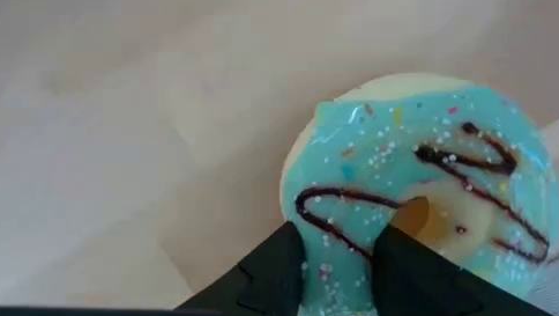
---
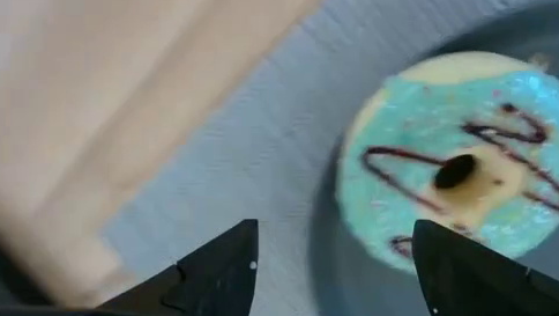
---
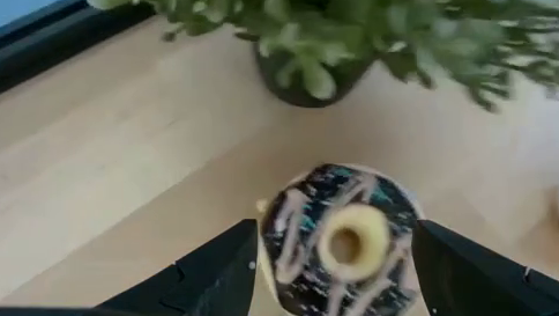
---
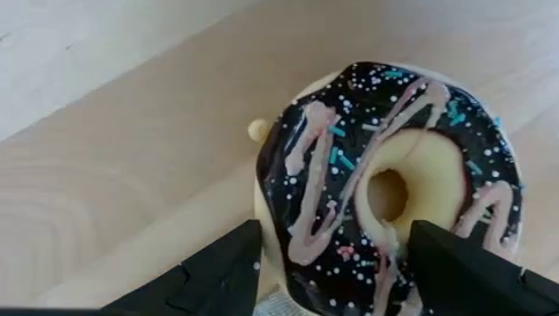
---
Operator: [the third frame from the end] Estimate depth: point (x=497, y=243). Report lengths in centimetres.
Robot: 12.6 cm
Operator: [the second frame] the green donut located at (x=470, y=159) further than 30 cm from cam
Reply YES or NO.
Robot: NO
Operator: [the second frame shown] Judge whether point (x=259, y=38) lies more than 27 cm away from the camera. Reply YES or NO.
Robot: NO
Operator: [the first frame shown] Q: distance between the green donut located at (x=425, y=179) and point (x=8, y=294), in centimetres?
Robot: 15.7 cm
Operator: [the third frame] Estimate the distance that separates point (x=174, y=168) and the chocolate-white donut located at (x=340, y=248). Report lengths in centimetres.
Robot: 9.6 cm
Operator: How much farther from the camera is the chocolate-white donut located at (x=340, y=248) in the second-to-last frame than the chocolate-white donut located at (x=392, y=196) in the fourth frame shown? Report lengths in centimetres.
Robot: 4.8 cm
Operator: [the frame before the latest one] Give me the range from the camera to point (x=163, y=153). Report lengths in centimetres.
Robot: 20.1 cm
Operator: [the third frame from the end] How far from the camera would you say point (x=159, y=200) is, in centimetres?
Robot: 19.4 cm
